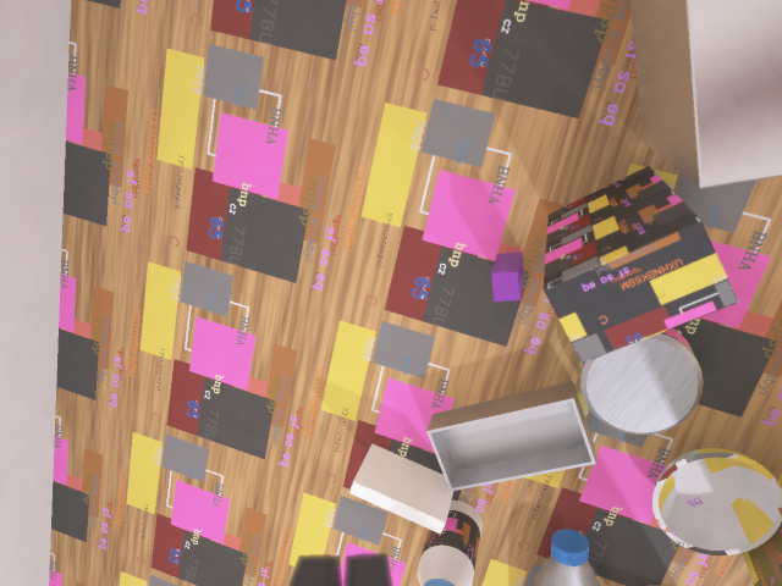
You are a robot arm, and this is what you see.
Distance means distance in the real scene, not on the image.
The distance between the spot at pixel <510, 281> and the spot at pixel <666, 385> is 14 centimetres.
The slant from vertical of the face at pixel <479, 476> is 1°.
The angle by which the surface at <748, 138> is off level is 0°.
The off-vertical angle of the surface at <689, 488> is 90°.
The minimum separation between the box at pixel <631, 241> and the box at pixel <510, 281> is 3 centimetres.
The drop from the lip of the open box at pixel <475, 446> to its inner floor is 3 centimetres.
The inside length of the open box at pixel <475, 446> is 12 centimetres.
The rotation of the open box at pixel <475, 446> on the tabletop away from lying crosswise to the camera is 21°.
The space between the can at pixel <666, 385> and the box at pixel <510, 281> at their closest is 7 centimetres.
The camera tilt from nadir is 23°.
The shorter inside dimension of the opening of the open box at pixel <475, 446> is 5 centimetres.
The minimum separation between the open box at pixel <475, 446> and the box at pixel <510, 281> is 9 centimetres.
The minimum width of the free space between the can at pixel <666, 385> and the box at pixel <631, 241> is 5 centimetres.
